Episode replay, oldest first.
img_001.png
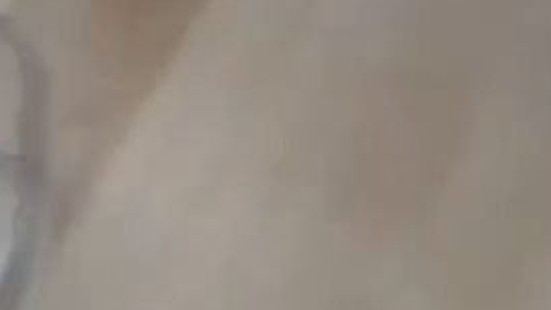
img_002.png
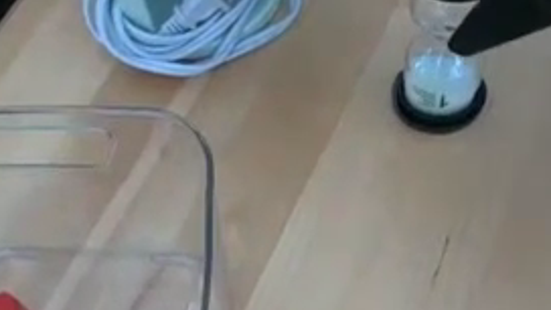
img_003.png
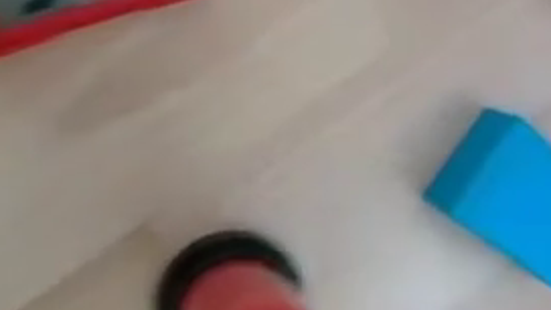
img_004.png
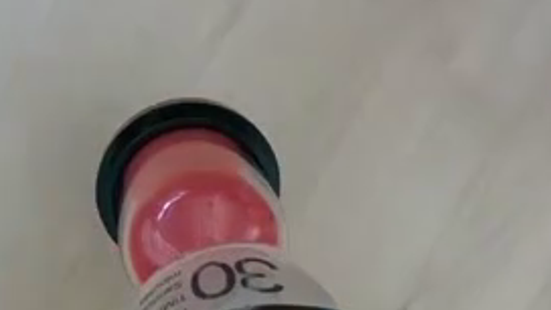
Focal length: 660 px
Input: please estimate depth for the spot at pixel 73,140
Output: 7.6 inches
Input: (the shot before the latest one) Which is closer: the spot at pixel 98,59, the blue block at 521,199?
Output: The spot at pixel 98,59
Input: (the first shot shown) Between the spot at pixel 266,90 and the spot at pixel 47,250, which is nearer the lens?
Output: The spot at pixel 47,250
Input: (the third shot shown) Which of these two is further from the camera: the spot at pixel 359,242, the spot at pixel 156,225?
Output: The spot at pixel 359,242
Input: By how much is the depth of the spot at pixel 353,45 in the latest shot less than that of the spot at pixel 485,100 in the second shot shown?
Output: 5.5 inches
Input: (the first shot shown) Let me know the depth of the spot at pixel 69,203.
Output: 11.1 inches
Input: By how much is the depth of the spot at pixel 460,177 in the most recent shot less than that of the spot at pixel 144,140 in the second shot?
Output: 5.4 inches
